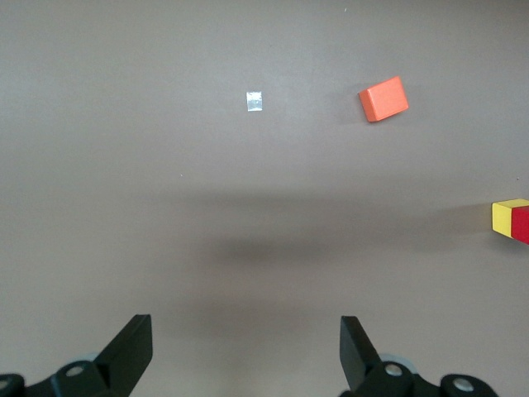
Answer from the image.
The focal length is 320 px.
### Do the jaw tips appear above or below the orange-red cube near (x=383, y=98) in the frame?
below

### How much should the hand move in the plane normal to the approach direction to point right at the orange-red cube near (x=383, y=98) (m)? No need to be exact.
right: 0.18 metres, up: 0.19 metres

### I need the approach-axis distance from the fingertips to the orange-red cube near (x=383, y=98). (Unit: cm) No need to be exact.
32 centimetres

